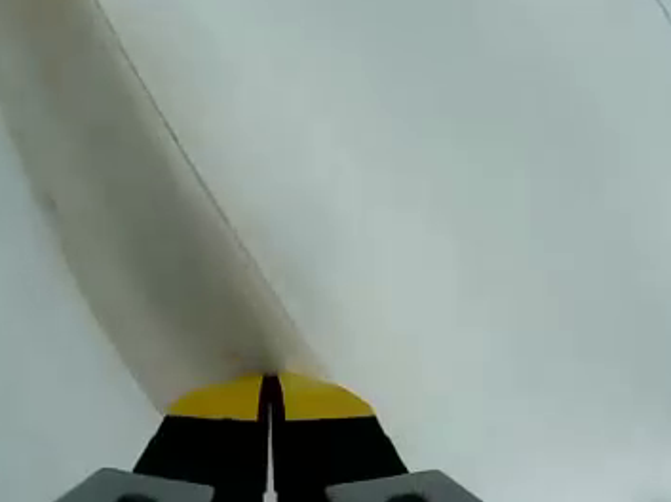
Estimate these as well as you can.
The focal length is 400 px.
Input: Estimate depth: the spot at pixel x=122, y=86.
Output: 14.4 cm
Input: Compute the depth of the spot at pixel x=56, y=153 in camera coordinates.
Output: 14.1 cm
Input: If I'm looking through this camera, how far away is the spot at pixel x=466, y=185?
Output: 16.3 cm
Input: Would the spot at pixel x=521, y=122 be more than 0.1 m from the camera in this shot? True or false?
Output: True
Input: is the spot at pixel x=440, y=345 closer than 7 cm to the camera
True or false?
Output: False
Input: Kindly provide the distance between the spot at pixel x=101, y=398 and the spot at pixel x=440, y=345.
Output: 14.5 cm
